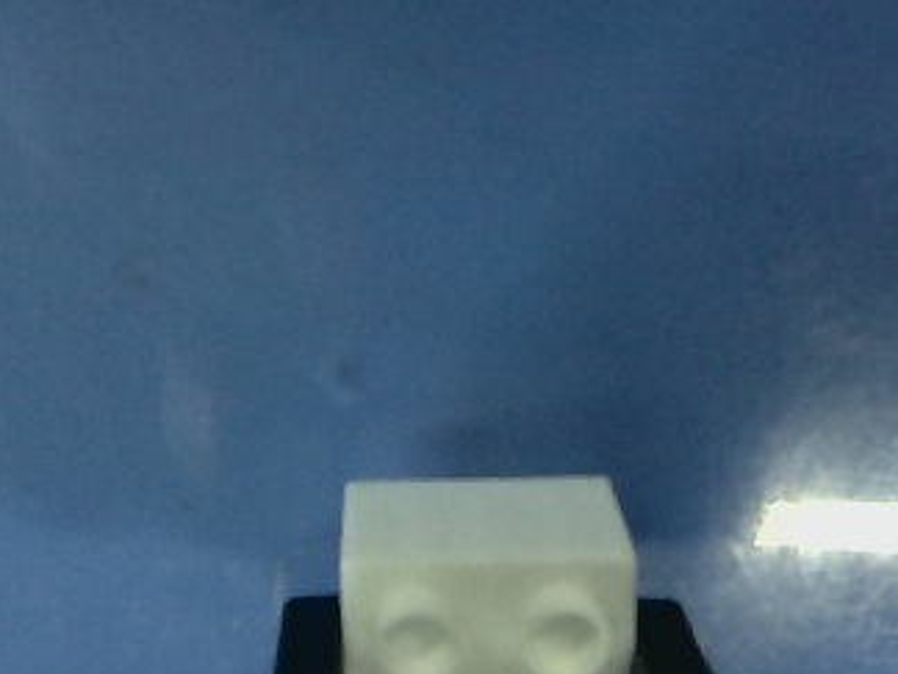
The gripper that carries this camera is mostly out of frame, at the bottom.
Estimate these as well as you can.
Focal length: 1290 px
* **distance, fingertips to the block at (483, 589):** 2.7 centimetres.
